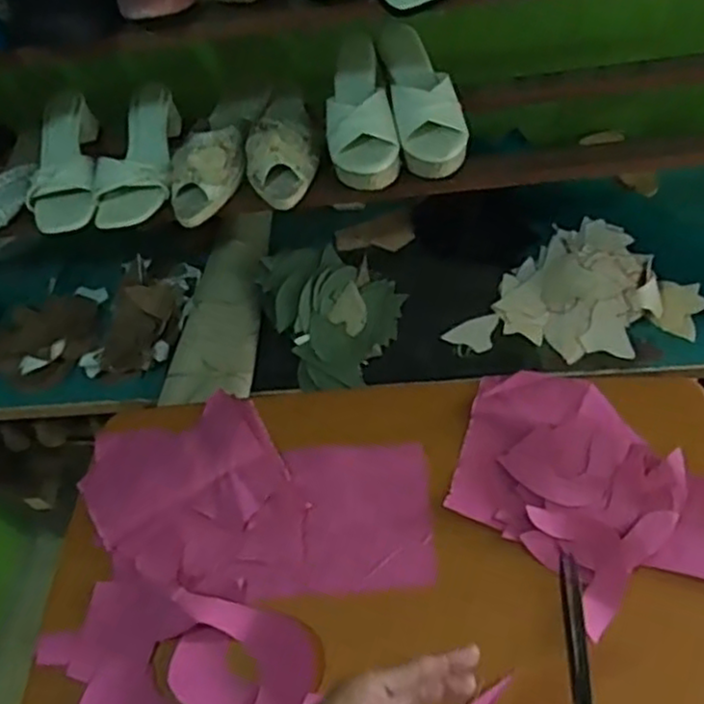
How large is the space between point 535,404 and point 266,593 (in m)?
0.366

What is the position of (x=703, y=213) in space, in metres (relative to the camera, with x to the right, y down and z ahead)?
(0.546, -0.215, 1.117)

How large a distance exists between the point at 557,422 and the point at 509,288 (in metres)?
0.291

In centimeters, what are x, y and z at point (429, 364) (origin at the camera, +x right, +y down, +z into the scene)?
(10.8, 1.8, 100.5)

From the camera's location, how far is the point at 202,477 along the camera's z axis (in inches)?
32.93

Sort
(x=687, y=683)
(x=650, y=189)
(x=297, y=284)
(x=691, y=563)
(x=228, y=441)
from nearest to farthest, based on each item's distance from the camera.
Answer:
(x=687, y=683) → (x=691, y=563) → (x=228, y=441) → (x=297, y=284) → (x=650, y=189)

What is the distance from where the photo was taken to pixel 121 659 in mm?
729

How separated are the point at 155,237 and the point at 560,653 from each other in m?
0.877

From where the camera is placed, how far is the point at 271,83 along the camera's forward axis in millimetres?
1024

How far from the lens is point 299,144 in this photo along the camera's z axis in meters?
0.879

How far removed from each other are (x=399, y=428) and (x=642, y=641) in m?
0.338

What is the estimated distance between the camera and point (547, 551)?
0.737 m

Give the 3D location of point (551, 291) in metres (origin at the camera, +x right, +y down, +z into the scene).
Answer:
(0.280, -0.085, 1.009)

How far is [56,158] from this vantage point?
93.4 cm

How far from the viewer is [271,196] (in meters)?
0.879

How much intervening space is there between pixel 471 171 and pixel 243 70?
43.4cm

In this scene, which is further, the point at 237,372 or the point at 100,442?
the point at 237,372

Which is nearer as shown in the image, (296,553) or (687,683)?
(687,683)

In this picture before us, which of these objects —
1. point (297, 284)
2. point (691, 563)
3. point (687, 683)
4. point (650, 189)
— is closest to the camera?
point (687, 683)

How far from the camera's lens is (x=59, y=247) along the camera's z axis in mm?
1206

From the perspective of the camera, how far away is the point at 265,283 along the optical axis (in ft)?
3.411

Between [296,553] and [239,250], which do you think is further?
[239,250]

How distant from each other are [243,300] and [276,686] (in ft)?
1.747
